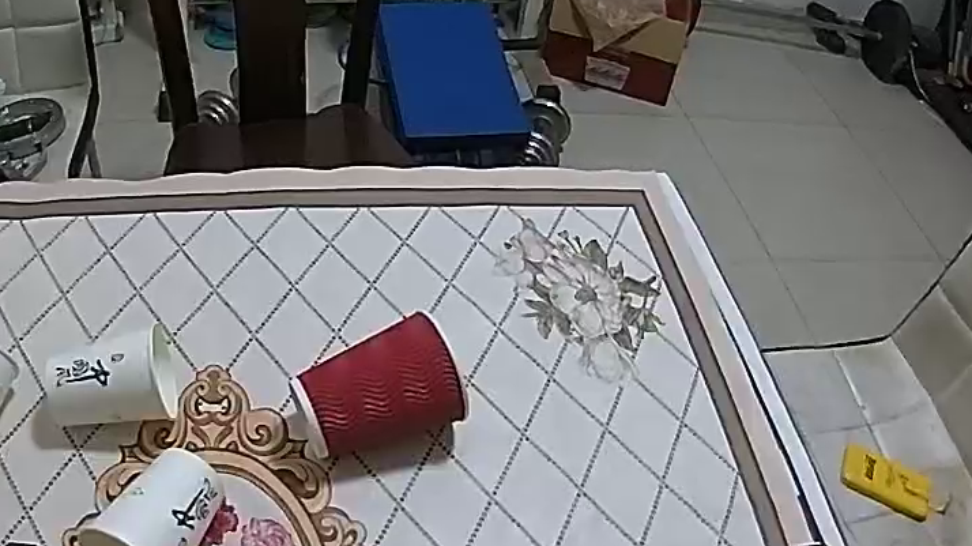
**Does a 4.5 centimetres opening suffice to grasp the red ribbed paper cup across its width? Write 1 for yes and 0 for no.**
0

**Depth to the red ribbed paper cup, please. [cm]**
58 centimetres.

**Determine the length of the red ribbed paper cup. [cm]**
12 centimetres.

